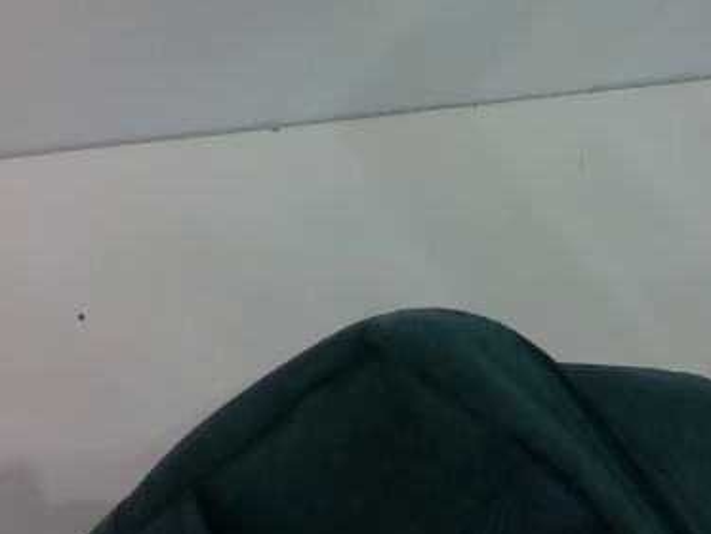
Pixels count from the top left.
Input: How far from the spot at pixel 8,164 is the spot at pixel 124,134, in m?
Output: roughly 0.045 m
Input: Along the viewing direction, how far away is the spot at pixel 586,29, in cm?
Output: roughly 57.5 cm
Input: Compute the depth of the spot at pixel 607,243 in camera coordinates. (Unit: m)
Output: roughly 0.562 m
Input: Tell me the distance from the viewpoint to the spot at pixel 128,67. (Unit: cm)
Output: roughly 40.6 cm
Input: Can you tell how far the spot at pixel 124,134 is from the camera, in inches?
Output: roughly 17.3 in
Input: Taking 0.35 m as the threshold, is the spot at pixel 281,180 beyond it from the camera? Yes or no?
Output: yes
